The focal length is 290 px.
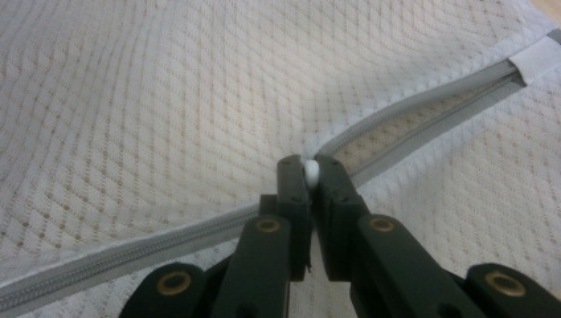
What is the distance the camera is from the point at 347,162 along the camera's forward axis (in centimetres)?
11.8

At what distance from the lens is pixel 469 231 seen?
114 mm

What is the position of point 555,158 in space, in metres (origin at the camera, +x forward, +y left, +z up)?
(0.124, -0.120, 0.000)

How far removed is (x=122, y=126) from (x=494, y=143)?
17.6cm

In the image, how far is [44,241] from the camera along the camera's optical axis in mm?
105

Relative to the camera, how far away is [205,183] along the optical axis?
13.2 cm

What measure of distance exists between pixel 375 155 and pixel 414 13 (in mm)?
100

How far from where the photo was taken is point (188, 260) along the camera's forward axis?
0.10 metres

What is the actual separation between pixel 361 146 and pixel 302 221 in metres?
0.06

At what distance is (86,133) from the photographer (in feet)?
0.45

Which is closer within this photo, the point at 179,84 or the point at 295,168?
the point at 295,168

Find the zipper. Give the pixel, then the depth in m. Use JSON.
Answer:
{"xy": [132, 255], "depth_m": 0.098}

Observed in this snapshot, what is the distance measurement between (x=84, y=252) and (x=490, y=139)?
0.17 meters

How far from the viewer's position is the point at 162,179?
13.5cm

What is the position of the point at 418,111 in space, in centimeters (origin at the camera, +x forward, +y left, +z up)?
(13.3, -6.4, 2.2)

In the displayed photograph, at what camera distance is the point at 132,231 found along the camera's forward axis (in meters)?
0.11

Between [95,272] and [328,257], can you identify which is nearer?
[328,257]
